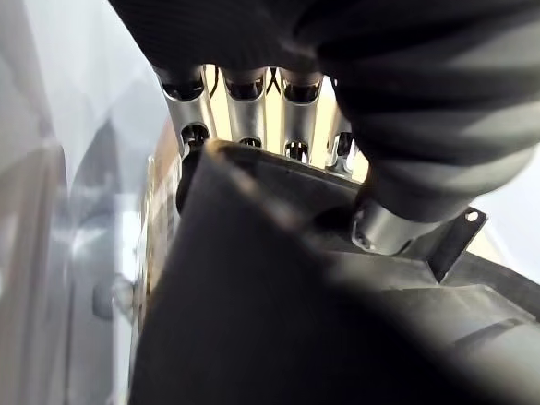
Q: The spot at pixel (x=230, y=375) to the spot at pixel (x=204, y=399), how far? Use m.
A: Approximately 0.014 m
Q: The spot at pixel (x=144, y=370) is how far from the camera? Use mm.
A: Approximately 107 mm
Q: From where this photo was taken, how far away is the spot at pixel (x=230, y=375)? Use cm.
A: Approximately 8.0 cm
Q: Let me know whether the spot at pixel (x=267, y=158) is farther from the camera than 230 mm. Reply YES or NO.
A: NO
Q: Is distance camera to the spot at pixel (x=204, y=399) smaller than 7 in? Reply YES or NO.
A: YES
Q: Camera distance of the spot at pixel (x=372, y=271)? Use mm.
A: Approximately 70 mm
